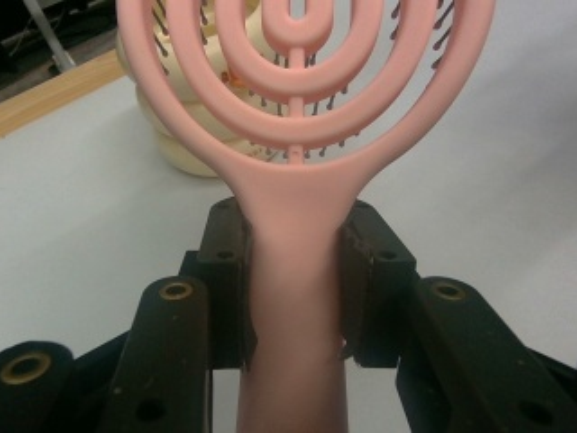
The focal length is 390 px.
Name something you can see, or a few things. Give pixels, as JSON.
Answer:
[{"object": "handle", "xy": [293, 298]}]

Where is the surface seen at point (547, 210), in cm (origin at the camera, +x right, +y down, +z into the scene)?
(15.0, -0.4, 24.3)

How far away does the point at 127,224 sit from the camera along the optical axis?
0.837 feet

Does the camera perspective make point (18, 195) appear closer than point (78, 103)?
Yes

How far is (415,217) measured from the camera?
24.5cm

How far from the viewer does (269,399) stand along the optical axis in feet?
0.264

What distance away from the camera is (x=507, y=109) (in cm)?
29.5

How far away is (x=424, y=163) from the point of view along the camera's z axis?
270 millimetres

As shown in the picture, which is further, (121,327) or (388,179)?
(388,179)

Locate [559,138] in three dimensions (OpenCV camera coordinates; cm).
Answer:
(17.9, -5.2, 27.6)

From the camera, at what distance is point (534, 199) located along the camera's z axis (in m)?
0.248

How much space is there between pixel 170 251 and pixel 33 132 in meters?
0.196

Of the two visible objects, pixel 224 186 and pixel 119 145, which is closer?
pixel 224 186

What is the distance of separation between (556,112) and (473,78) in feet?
0.205

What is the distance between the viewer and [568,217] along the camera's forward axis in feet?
0.782

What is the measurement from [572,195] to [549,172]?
20mm

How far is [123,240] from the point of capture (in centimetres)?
24.7

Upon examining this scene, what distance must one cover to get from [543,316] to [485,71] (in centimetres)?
20.4
